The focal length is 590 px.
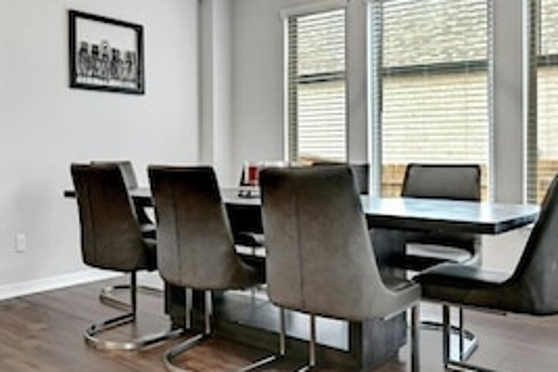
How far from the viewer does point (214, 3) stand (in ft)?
18.8

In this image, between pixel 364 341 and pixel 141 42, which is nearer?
pixel 364 341

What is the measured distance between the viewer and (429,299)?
2620mm

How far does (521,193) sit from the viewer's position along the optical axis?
4.58m

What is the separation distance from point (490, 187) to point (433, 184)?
2.55 feet

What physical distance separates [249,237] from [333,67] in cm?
189

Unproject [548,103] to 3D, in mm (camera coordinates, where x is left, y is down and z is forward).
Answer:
(-1758, -580, 4491)

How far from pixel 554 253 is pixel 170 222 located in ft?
5.18

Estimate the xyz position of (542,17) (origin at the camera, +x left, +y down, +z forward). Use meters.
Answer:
(-1.73, -1.17, 4.48)

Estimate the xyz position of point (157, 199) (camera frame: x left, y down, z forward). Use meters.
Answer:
(0.61, 0.06, 2.85)

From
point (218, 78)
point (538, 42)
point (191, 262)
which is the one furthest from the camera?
point (218, 78)

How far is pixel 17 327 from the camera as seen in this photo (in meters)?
3.31

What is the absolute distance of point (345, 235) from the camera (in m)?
2.31

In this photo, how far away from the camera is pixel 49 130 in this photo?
4275 mm

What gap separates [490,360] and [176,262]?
1.59 metres

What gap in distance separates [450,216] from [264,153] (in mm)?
3326

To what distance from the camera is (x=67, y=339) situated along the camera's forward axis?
3141 millimetres

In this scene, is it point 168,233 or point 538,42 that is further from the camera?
point 538,42

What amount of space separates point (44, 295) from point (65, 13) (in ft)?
7.18

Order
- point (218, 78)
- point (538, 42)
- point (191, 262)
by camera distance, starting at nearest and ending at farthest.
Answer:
point (191, 262) → point (538, 42) → point (218, 78)

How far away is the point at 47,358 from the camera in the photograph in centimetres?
283

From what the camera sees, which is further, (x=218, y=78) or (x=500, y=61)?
(x=218, y=78)

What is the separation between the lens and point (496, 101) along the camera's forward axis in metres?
4.64
